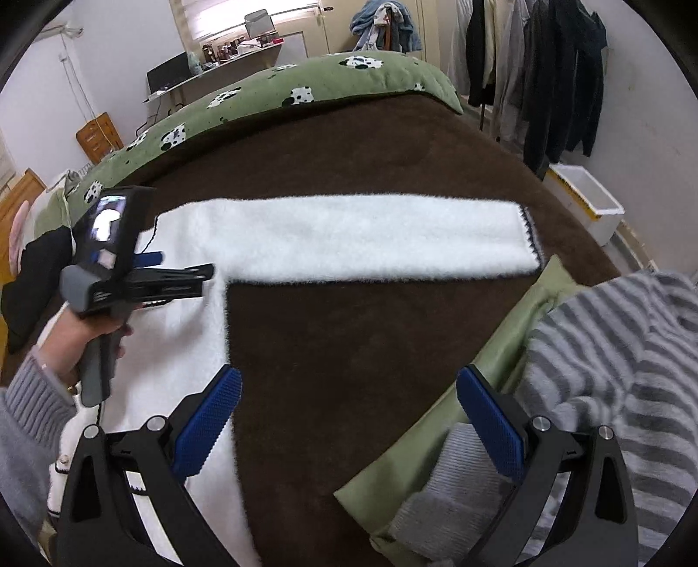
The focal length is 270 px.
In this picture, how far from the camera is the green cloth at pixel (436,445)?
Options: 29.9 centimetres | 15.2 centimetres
15.2 centimetres
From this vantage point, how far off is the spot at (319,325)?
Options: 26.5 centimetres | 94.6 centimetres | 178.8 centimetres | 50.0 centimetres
26.5 centimetres
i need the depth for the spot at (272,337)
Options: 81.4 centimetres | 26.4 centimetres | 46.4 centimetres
26.4 centimetres
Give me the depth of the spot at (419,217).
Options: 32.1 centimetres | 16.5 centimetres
32.1 centimetres
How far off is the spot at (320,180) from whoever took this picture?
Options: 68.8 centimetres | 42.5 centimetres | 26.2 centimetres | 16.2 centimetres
42.5 centimetres
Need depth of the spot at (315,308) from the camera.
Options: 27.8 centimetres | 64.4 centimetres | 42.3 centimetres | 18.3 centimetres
27.8 centimetres
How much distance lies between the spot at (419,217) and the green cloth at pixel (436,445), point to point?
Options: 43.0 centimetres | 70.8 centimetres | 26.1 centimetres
26.1 centimetres
